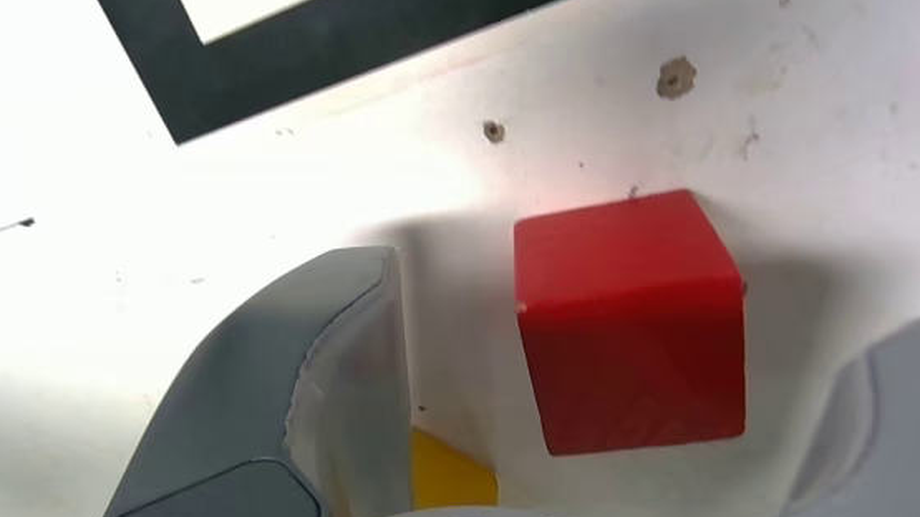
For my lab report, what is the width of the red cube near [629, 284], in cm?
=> Roughly 3.9 cm
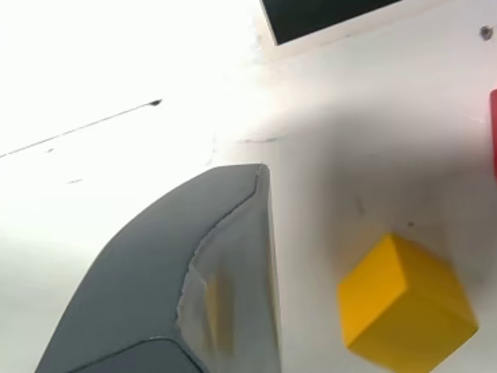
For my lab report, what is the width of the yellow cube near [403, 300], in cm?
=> Roughly 5.4 cm
